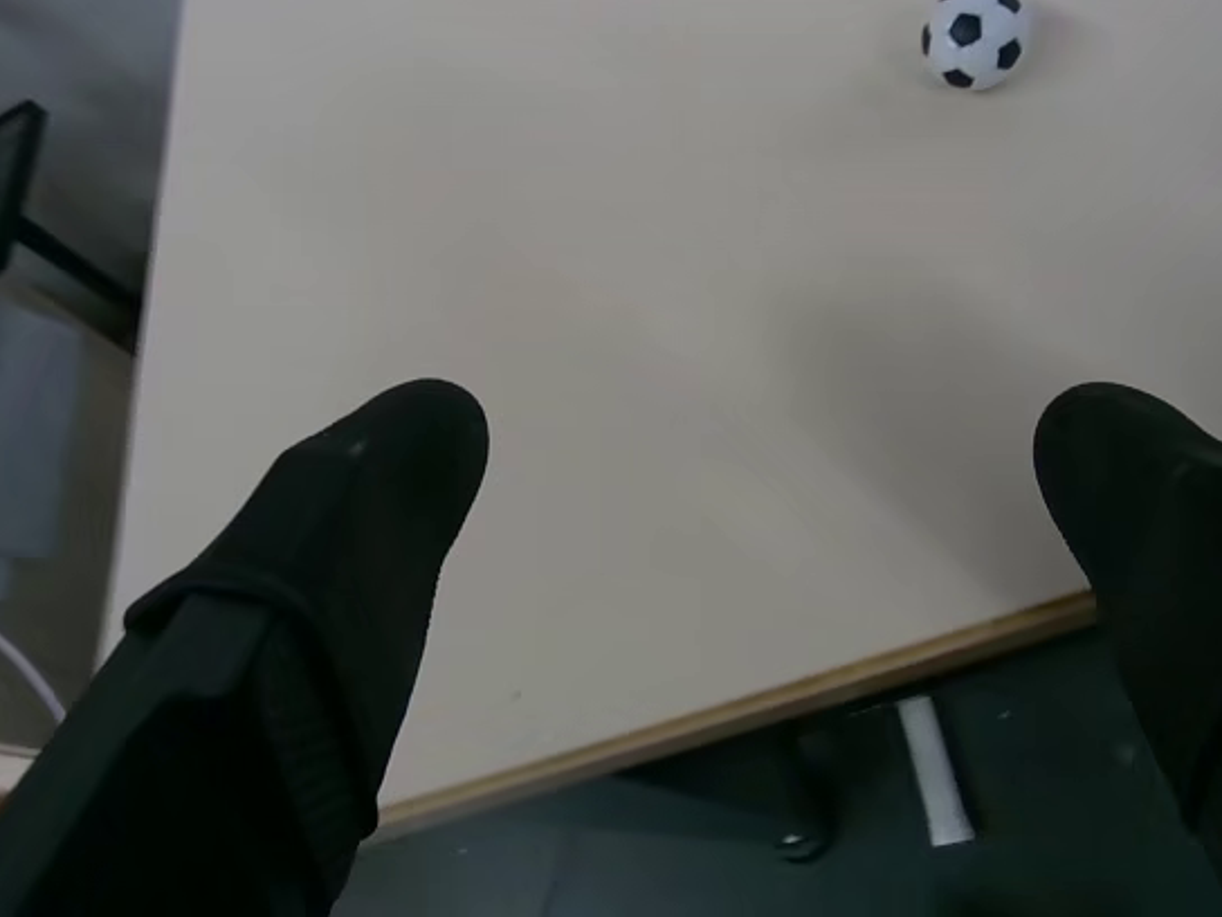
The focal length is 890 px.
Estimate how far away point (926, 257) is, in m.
0.164
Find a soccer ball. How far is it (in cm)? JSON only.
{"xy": [978, 30], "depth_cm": 17.9}
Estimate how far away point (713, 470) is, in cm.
15.2
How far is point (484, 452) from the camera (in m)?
0.105
